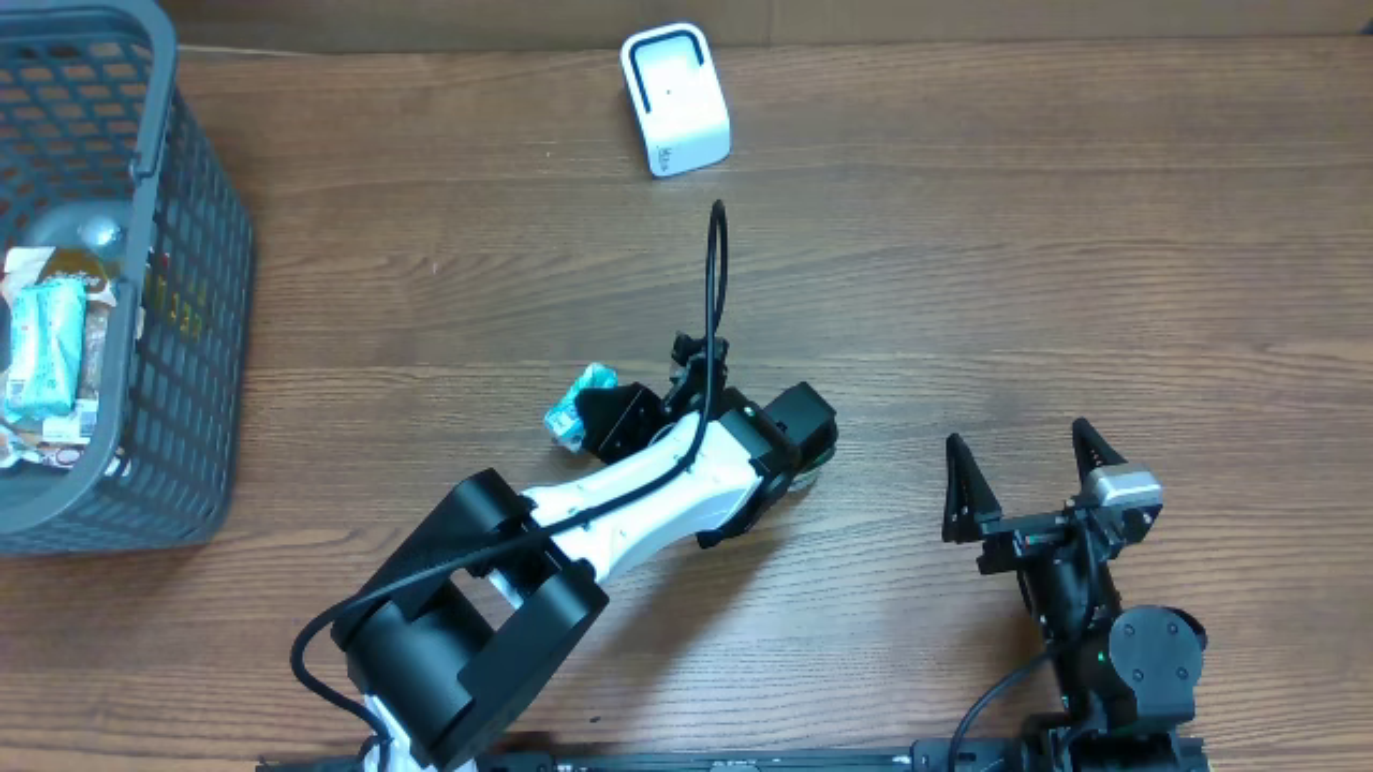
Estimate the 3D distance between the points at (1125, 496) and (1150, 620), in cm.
13.4
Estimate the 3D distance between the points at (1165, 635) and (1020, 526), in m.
0.119
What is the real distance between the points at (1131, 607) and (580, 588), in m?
0.354
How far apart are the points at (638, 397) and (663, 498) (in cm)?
21.6
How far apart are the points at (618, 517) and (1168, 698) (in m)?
0.346
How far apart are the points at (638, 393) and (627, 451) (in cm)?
4.7
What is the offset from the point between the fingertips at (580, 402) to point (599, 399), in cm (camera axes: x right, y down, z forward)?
1.9, -0.2, -2.5
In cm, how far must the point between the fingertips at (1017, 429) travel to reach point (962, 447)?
5.5
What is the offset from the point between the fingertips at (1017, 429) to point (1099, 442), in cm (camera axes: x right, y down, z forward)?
5.5, 0.9, -1.8
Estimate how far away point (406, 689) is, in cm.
46.6
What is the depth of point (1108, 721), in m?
0.619
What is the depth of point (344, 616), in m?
0.478
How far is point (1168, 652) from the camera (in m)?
0.588
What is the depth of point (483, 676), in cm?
45.5
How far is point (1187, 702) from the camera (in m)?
0.576
